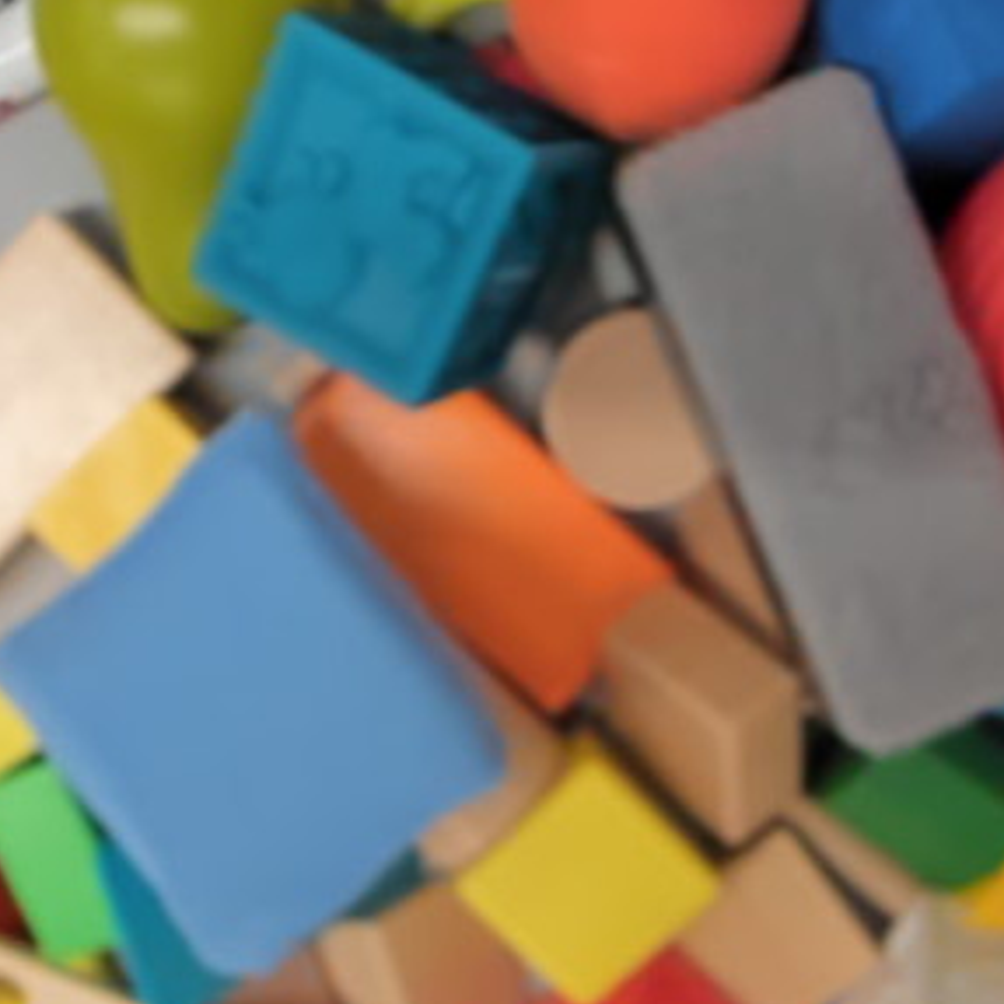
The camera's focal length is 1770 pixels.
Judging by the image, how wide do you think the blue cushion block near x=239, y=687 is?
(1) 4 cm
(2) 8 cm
2
